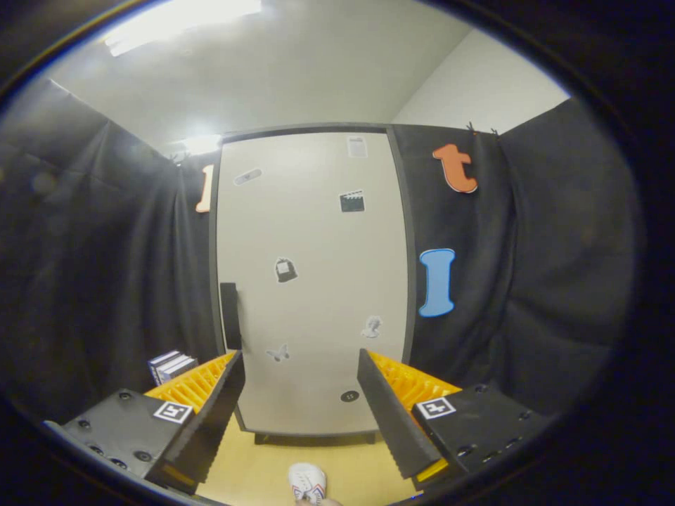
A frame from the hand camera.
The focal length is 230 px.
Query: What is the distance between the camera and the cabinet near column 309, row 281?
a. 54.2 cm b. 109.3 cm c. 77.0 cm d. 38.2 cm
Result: d
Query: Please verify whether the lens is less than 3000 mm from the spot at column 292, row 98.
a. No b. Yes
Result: b
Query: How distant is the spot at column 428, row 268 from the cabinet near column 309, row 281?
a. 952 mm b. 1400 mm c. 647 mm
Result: c
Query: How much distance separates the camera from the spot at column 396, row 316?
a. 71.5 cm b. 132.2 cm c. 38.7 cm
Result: c
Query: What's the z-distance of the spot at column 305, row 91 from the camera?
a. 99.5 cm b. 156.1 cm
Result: b
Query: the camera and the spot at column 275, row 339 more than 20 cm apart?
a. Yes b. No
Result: a
